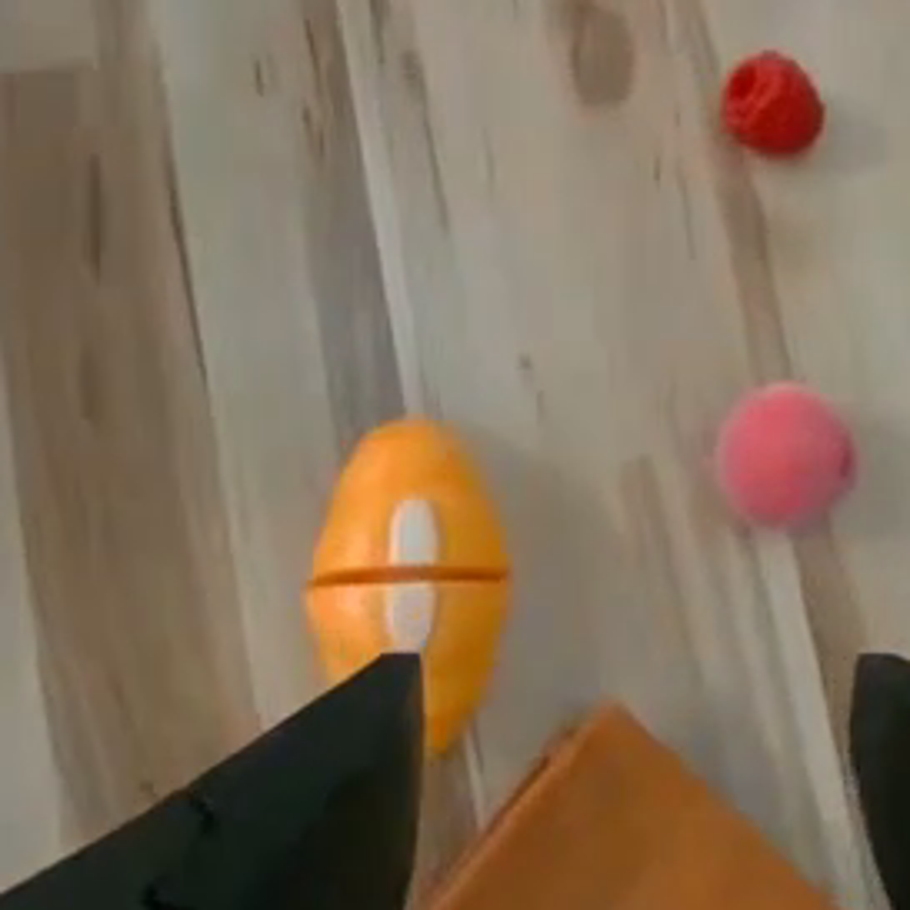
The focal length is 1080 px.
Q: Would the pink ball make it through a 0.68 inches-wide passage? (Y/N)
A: N
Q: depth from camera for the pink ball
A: I'd say 9.6 inches.
